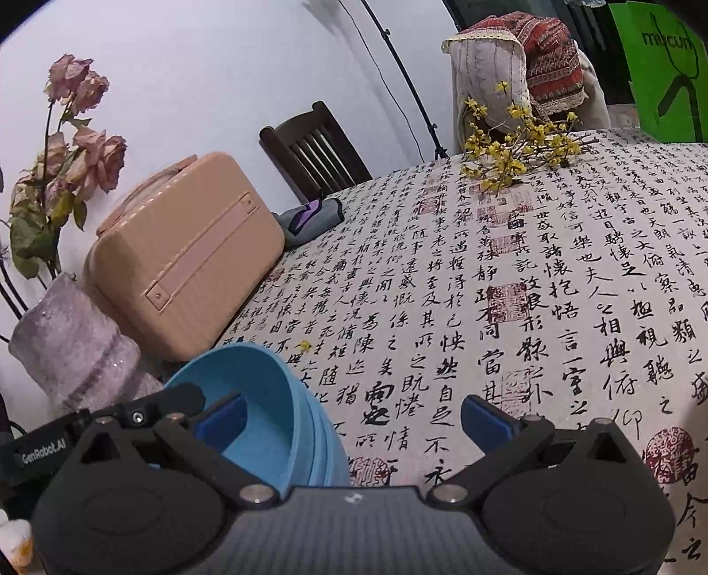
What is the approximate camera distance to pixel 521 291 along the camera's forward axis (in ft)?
0.938

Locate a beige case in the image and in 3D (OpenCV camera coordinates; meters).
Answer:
[186,252], at (-0.249, -0.098, 0.432)

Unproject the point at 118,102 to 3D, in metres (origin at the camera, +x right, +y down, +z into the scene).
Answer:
(-0.518, -0.473, 0.456)

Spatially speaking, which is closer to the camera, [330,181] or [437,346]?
[437,346]

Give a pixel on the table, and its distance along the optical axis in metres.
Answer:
(552, 274), 0.280 metres

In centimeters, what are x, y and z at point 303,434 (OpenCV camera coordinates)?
(-2.3, 5.1, 14.0)

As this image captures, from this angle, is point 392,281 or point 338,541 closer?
point 338,541

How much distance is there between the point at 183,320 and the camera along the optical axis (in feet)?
1.401

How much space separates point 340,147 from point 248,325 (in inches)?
35.74

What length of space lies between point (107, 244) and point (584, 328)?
0.536 m

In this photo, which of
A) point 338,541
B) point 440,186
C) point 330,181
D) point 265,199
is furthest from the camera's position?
point 330,181

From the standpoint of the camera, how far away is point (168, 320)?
0.408 meters

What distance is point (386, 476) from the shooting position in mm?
221

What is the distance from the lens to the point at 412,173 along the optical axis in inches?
25.89

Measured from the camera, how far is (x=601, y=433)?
0.225 ft

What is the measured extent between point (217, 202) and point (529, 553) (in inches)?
22.03

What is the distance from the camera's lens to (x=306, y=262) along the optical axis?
549mm

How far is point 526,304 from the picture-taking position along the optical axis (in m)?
0.271

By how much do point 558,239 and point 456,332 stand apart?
16.8 centimetres

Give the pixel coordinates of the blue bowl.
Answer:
(265, 407)
